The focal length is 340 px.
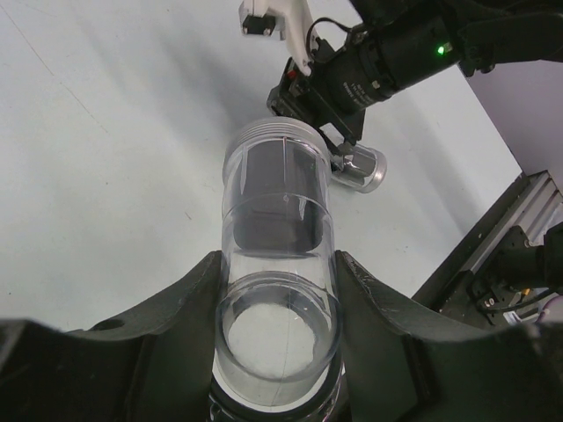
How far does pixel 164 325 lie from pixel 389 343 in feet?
0.156

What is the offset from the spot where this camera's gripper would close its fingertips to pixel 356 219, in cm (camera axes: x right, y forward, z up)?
(9.2, 29.7, 1.2)

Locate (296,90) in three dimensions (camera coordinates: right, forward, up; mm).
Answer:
(8, 293, 107)

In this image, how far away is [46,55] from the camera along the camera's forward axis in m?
0.324

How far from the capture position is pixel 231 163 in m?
0.161

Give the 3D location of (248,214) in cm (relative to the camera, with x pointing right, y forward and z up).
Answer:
(-1.5, 13.6, 0.0)

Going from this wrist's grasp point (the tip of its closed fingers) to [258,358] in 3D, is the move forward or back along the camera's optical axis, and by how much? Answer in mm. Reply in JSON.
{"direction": "back", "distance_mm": 40}

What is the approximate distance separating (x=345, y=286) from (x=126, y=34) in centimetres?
39.0

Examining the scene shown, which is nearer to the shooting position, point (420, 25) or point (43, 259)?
point (420, 25)

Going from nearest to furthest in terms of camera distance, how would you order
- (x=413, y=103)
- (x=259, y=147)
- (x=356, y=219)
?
1. (x=259, y=147)
2. (x=356, y=219)
3. (x=413, y=103)

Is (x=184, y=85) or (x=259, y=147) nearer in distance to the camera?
(x=259, y=147)

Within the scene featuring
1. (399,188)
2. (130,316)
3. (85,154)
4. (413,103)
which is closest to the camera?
(130,316)

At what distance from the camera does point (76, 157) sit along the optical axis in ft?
1.019

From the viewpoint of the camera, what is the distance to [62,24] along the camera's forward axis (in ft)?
1.115

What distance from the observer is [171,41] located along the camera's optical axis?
394 mm

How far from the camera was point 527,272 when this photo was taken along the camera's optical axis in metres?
0.503

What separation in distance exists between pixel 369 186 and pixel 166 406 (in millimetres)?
389

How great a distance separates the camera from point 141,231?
0.318 metres

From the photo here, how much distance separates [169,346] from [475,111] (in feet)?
2.467

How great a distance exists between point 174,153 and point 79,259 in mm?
136

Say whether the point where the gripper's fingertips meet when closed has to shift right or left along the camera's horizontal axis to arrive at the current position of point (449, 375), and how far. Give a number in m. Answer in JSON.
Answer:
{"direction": "right", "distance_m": 0.026}

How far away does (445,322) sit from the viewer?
0.078m

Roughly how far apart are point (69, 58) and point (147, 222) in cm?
18.2

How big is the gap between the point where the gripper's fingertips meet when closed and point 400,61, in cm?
19.8

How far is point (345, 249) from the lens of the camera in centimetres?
42.4

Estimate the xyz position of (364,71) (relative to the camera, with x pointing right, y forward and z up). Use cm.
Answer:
(6.3, 27.7, 11.6)

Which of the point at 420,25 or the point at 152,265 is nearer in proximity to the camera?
the point at 420,25
